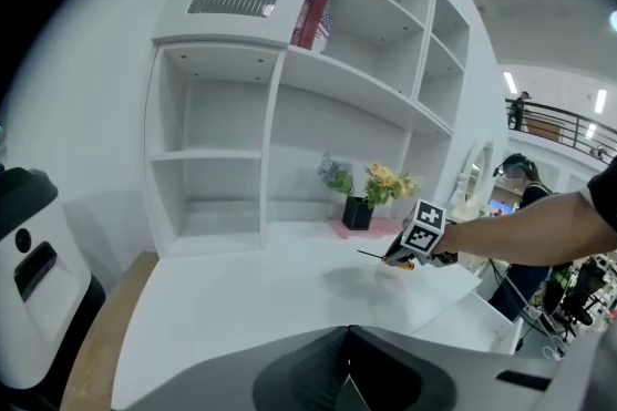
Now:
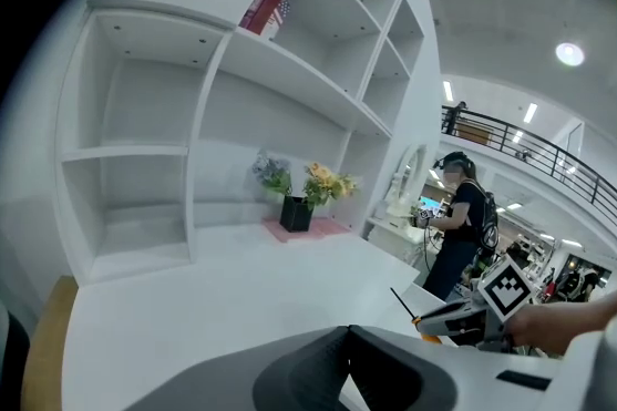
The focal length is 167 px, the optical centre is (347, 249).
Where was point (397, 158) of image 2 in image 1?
[462, 158]
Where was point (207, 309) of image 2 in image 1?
[270, 287]
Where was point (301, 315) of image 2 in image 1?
[352, 304]
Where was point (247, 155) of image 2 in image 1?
[314, 158]
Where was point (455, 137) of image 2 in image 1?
[525, 134]
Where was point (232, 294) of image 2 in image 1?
[293, 277]
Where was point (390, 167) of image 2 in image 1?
[454, 167]
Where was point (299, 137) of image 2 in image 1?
[360, 141]
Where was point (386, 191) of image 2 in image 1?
[451, 192]
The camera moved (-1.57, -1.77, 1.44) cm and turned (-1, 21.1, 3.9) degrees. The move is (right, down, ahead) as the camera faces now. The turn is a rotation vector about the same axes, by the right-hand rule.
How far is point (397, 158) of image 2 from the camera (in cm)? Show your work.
In image 1: (462, 158)
Lens distortion: too large to triangulate
Estimated depth ≈ 133.4 cm
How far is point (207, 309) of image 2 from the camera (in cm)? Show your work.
In image 1: (270, 287)
Lens distortion: too large to triangulate
Estimated depth ≈ 24.3 cm
